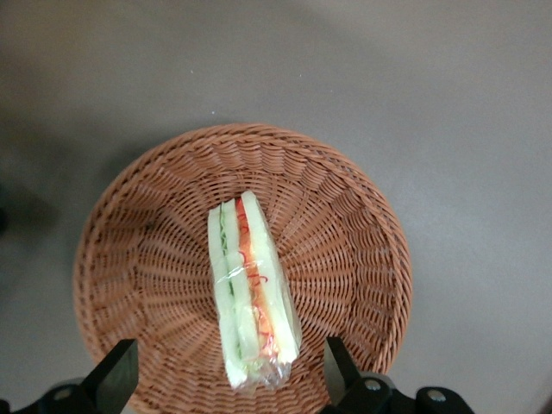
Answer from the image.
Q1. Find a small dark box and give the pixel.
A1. Not in the image

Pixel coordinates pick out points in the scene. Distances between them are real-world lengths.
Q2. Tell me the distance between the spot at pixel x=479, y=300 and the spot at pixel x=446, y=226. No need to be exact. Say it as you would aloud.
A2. Nine centimetres

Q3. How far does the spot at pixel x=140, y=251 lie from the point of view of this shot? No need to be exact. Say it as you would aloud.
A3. Thirty-two centimetres

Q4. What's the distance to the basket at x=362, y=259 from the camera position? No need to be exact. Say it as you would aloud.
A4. Thirty-two centimetres

